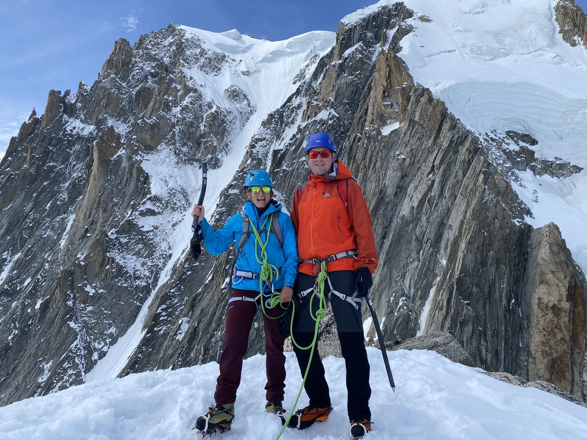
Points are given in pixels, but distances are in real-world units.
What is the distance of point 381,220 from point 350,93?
25078 mm

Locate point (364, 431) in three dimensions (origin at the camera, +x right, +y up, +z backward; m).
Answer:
(0.73, -2.19, -3.98)

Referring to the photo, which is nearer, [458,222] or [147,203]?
[458,222]

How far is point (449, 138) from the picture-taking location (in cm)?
2665

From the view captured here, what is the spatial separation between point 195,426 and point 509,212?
20192mm

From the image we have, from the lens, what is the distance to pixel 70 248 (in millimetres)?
71572

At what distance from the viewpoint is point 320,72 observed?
67.7 meters

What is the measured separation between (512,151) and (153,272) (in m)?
59.1

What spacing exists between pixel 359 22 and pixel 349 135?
21.0m

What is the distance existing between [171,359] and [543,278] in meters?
38.7

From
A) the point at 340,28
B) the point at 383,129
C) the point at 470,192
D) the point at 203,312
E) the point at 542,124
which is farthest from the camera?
the point at 340,28

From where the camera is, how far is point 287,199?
162ft

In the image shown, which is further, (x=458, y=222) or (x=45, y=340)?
(x=45, y=340)

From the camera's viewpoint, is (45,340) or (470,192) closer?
(470,192)

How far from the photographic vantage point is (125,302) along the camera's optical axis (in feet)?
206

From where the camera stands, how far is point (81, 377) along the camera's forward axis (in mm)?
53795

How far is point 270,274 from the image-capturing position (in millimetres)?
4815

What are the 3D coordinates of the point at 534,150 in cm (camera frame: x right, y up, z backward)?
(1556, 451, -2483)

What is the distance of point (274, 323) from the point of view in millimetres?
4800

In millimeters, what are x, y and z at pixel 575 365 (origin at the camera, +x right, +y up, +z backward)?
(11579, -5950, -15749)

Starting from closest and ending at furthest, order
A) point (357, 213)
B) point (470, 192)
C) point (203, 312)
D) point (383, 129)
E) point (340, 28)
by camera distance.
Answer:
1. point (357, 213)
2. point (470, 192)
3. point (383, 129)
4. point (203, 312)
5. point (340, 28)

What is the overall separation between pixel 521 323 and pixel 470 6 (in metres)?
42.6

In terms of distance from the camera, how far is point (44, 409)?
170 inches
